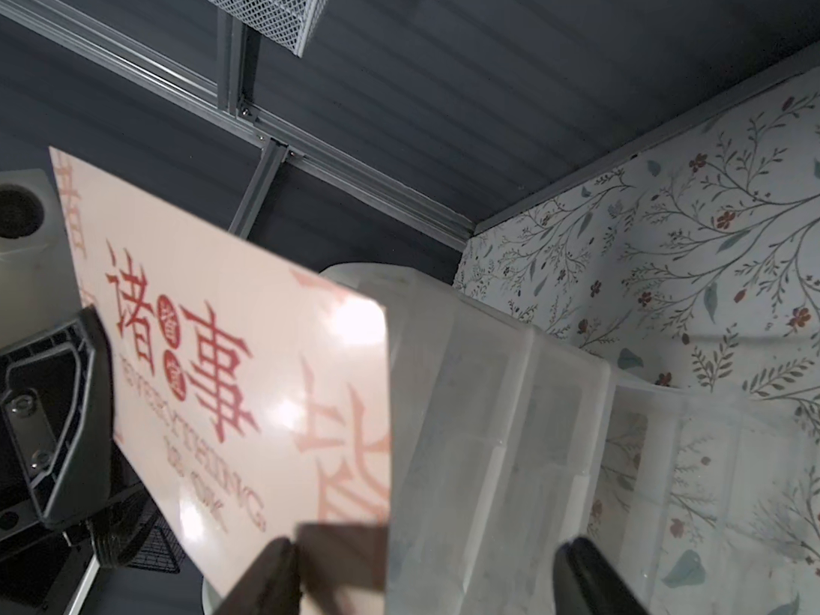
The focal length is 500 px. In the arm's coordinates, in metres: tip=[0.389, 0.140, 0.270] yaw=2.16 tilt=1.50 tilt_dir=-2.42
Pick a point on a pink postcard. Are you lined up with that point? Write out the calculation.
Pink postcard: at (249, 350)
Spot straight below the gripper: (437, 565)
Offset right in the image ≈ 0.012 m, ignoring height (the point only appears left of the landing spot because of the viewpoint)
Offset up in the image ≈ 0.017 m
Image right, in the arm's axes = (cos(yaw), sin(yaw)) = (cos(2.16), sin(2.16)) = (-0.556, 0.831)
Image up, in the arm's axes = (-sin(yaw), cos(yaw)) = (-0.831, -0.556)
Move = offset right × image right + offset up × image up = 0.012 × (-0.556, 0.831) + 0.017 × (-0.831, -0.556) = (-0.021, 0.001) m
Target = tip + move = (0.389, 0.140) + (-0.021, 0.001) = (0.368, 0.141) m
Distance to move = √((-0.021)² + 0.001²) = 0.021 m
Lined up (within 0.02 m)? 0.021 ≥ 0.02, so no
